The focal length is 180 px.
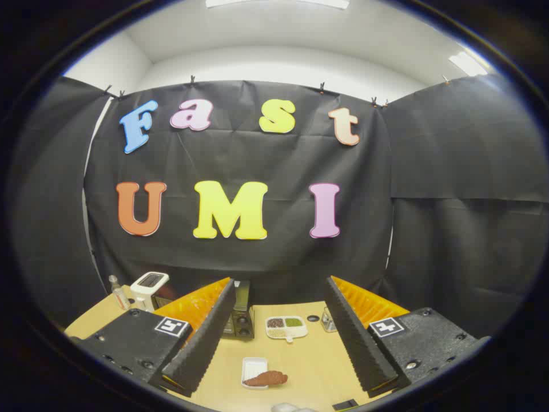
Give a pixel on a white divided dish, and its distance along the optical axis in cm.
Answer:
(286,327), 56.2 cm

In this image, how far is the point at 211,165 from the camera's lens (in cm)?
84.0

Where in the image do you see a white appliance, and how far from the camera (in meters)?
[149, 284], 0.569 meters

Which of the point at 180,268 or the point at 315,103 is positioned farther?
the point at 315,103

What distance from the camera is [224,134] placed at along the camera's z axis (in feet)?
2.777

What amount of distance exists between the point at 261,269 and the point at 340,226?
0.468 m

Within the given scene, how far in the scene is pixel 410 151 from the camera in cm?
75.1

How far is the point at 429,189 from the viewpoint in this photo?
65.1cm

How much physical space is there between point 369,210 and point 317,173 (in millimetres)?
372

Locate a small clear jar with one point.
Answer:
(329, 321)

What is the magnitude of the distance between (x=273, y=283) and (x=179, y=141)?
96.3 centimetres

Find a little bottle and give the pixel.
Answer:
[119,294]

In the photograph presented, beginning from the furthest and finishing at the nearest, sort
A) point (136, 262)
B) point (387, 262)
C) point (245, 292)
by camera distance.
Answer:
point (387, 262) > point (136, 262) > point (245, 292)

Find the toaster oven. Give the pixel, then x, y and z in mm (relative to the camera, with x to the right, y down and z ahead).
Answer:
[241,317], at (-107, 388, 453)

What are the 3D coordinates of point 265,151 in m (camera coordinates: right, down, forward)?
(-0.046, -0.310, 0.877)

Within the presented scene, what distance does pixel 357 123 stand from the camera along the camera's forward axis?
3.005 ft

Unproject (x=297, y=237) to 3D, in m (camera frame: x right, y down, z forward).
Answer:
(0.110, 0.175, 0.869)

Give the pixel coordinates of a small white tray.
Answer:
(253, 366)

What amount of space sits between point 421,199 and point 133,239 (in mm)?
1497

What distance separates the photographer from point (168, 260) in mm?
770

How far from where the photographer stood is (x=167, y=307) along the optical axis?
0.085 m

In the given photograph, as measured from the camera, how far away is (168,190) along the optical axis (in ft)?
2.625

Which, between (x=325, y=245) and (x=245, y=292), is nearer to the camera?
(x=245, y=292)
